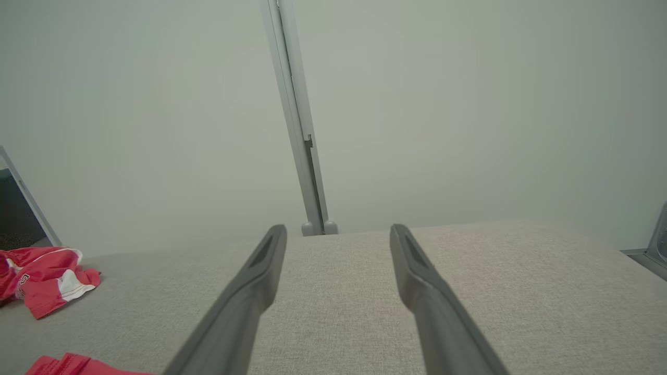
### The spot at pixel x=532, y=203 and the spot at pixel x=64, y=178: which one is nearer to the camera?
the spot at pixel x=532, y=203

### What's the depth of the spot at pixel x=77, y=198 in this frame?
~33.4 inches

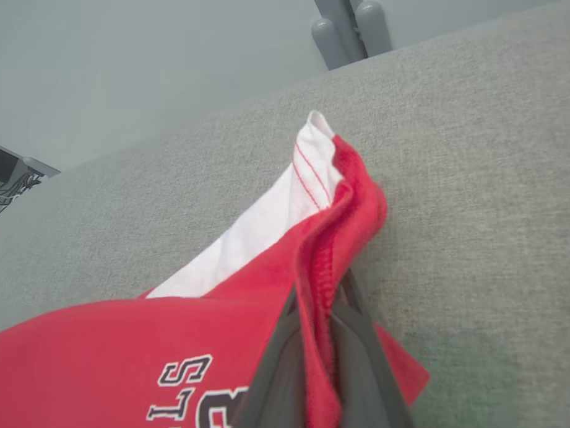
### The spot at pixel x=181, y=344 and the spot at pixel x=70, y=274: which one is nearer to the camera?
the spot at pixel x=181, y=344

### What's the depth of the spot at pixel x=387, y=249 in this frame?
~5.2 inches

